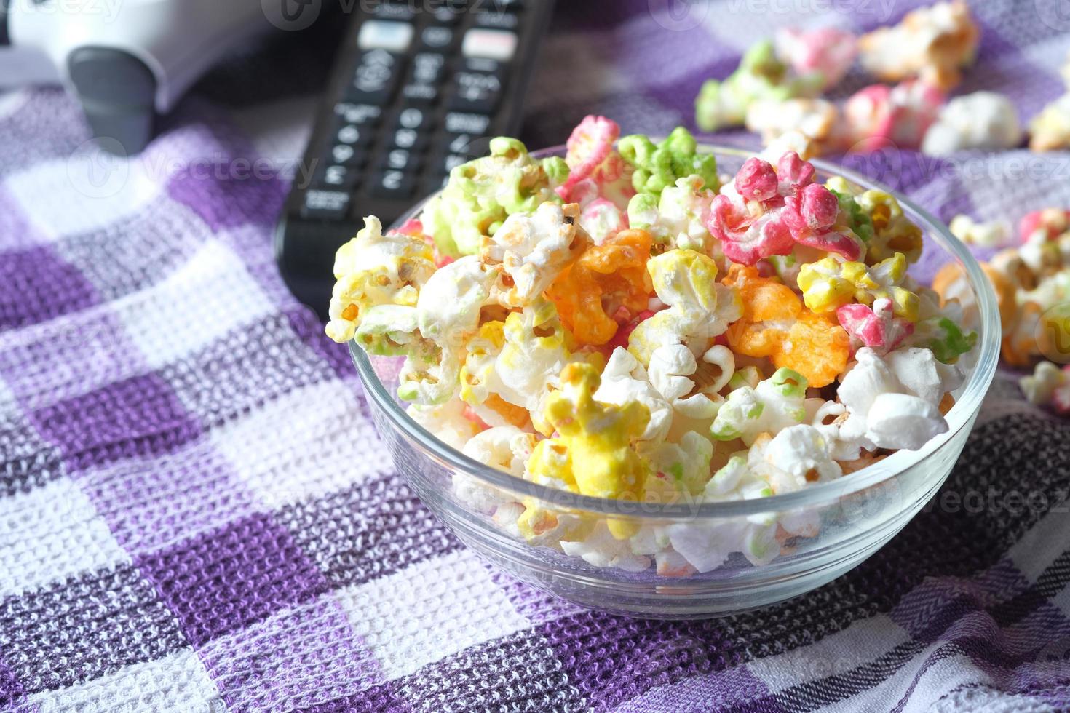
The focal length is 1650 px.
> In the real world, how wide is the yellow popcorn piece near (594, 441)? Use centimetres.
around 2.4 cm
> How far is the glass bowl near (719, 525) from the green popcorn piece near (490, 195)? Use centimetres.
around 8.7 cm
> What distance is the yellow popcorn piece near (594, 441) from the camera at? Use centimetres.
around 30.1 cm
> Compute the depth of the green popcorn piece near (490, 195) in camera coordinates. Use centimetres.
around 34.3 cm
